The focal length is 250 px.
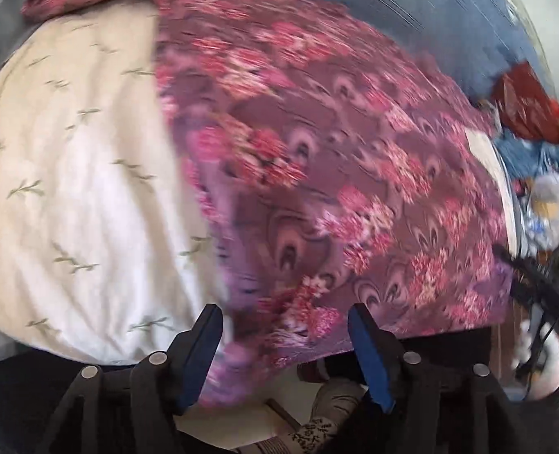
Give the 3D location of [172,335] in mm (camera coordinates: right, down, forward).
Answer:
(-58, 57, 118)

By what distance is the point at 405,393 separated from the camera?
0.06 m

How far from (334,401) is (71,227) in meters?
0.36

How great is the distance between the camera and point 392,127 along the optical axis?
209 mm

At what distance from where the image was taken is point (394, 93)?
0.23 metres

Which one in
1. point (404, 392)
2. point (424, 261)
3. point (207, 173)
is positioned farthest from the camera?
point (424, 261)

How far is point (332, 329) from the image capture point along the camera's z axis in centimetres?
14.9

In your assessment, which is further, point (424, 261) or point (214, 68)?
point (424, 261)

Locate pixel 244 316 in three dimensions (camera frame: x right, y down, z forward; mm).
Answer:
(-19, 48, 128)

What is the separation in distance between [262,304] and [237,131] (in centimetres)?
9.8

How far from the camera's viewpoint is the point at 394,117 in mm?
216

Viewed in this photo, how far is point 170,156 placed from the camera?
4.89 inches

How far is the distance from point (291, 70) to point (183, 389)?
20.7 cm

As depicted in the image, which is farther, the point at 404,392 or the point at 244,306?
the point at 244,306

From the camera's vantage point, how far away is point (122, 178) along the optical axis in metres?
0.11

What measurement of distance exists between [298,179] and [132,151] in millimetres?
97

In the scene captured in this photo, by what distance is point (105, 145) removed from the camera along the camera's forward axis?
0.371ft

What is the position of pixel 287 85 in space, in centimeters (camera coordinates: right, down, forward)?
(0.5, -10.3, 16.3)

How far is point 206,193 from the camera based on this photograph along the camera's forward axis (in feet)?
0.41

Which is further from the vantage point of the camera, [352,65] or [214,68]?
[352,65]

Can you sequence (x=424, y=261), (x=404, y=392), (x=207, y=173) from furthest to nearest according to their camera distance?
(x=424, y=261) > (x=207, y=173) > (x=404, y=392)

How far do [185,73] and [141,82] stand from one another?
0.098ft

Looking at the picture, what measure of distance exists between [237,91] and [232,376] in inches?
6.80
